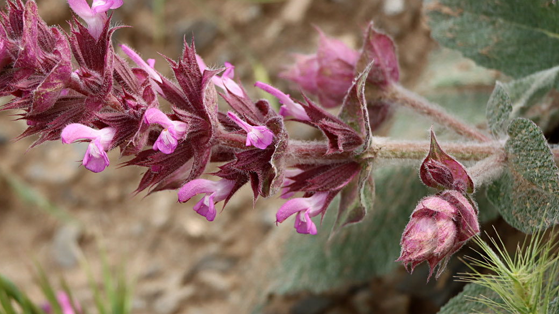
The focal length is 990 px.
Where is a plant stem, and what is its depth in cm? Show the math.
Location: (433, 112)
Edges: (387, 89), (491, 140)
Span in the image = sqrt((491 - 387)^2 + (140 - 89)^2) = 116 px
Actual span ≈ 3.3 cm
Depth = focal length * actual span / span in the image = 990 * 3.3 / 116 = 28.2 cm
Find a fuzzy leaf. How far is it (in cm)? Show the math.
Location: (346, 243)
Edges: (263, 291), (424, 194)
Span in the image = sqrt((424 - 263)^2 + (291 - 194)^2) = 188 px
Actual span ≈ 6.0 cm
Depth = focal length * actual span / span in the image = 990 * 6.0 / 188 = 31.6 cm
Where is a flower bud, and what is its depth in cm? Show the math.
Location: (438, 230)
Edges: (404, 267), (468, 199)
Span in the image = sqrt((468 - 404)^2 + (267 - 199)^2) = 93 px
Actual span ≈ 2.1 cm
Depth = focal length * actual span / span in the image = 990 * 2.1 / 93 = 22.4 cm
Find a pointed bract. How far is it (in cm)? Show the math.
Location: (444, 170)
Edges: (427, 155), (471, 193)
Span in the image = sqrt((471 - 427)^2 + (193 - 155)^2) = 58 px
Actual span ≈ 1.4 cm
Depth = focal length * actual span / span in the image = 990 * 1.4 / 58 = 23.9 cm
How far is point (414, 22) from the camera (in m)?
0.426
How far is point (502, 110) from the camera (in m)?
0.263
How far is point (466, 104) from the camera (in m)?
0.354
